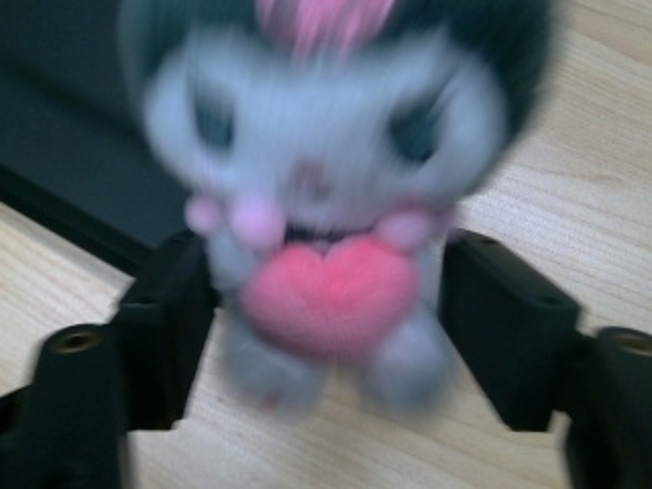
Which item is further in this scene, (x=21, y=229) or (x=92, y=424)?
(x=21, y=229)

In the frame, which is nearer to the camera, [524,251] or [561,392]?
[561,392]

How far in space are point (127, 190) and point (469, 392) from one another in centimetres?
17.9

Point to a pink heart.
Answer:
(327, 292)

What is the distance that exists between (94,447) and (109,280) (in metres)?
0.170

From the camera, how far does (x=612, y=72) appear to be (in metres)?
0.209

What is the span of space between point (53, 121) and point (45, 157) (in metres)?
0.019

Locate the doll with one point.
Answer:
(318, 153)

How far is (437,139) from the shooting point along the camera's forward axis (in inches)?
3.05

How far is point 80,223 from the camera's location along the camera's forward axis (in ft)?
0.664

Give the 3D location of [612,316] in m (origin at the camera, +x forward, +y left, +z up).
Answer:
(0.197, -0.121, -0.031)

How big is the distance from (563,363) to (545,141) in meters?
0.158

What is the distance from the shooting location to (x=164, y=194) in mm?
203

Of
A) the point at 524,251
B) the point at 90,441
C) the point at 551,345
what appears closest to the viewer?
the point at 90,441

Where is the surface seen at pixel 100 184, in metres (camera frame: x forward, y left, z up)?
(0.204, 0.108, 0.029)

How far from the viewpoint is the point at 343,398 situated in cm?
19.4

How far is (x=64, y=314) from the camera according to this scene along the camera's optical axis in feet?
0.650

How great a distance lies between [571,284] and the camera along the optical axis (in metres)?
0.199

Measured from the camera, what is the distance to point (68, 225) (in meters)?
0.202
